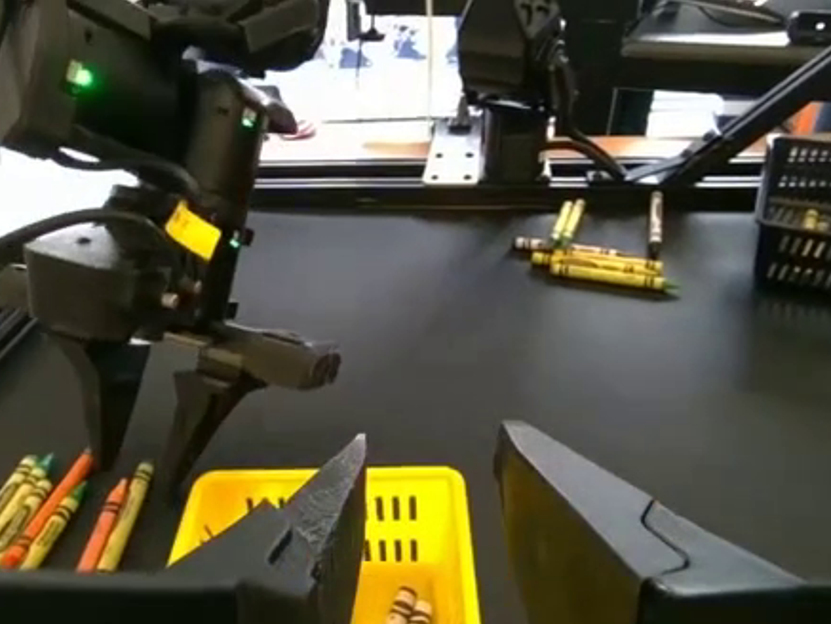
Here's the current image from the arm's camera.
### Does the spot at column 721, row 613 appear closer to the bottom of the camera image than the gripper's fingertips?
yes

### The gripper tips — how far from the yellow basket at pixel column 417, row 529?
roughly 17.0 cm

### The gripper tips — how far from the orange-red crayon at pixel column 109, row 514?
roughly 25.6 cm

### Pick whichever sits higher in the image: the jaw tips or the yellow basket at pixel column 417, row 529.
the jaw tips

